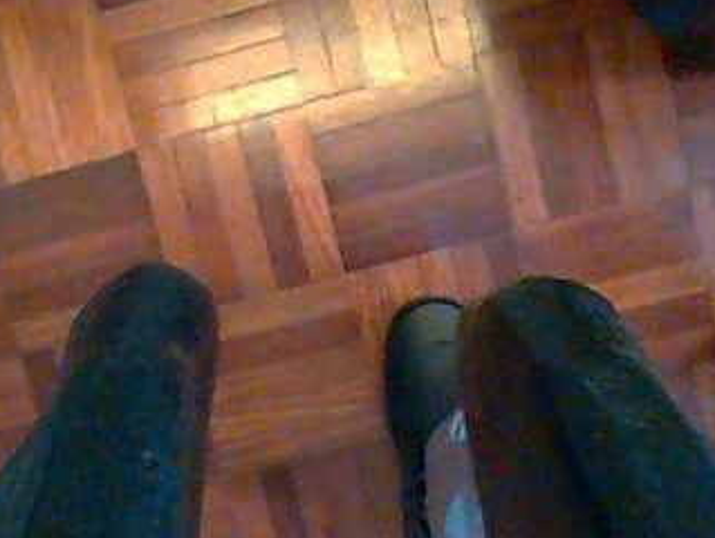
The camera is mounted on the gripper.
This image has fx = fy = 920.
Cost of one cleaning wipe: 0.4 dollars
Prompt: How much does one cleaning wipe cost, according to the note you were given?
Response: One cleaning wipe costs 0.4 dollars.

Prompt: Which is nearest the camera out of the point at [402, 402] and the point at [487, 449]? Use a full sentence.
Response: Of the two, the point at [402, 402] and the point at [487, 449], the one nearest the camera is the point at [487, 449].

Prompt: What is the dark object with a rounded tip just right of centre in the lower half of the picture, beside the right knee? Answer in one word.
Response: Shoe

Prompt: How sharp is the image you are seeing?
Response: Blurry and grainy

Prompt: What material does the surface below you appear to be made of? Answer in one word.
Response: Wood

